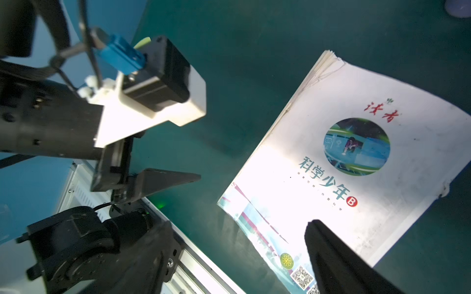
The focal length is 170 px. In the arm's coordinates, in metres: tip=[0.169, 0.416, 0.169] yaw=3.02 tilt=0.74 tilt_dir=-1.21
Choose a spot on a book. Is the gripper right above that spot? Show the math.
Book: pixel (362, 151)
Going straight down, the gripper lands at: (277, 199)
Error right in the image: about 0.102 m
Error up in the image: about 0.059 m
Image right, in the arm's axes = (cos(yaw), sin(yaw)) = (cos(3.02), sin(3.02)) = (-0.993, 0.121)
Image up, in the arm's axes = (-sin(yaw), cos(yaw)) = (-0.121, -0.993)
Move = error right * image right + error up * image up = 0.102 * (-0.993, 0.121) + 0.059 * (-0.121, -0.993) = (-0.108, -0.046) m
Target = tip + move = (0.169, 0.416) + (-0.108, -0.046) = (0.061, 0.370) m
Length of the move = sqrt((-0.108)^2 + (-0.046)^2) = 0.117 m
Lined up (within 0.02 m)? 0.117 >= 0.02, so no
